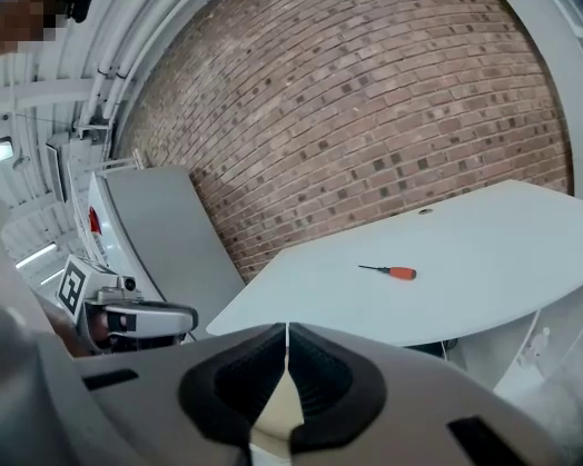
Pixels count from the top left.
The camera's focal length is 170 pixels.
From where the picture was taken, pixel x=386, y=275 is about 36.5 cm away.
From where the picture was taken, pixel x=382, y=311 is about 27.5 cm away.
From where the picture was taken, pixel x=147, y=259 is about 62.2 cm away.
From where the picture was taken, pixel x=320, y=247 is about 73.9 cm away.
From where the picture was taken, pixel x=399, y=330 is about 22.0 cm away.
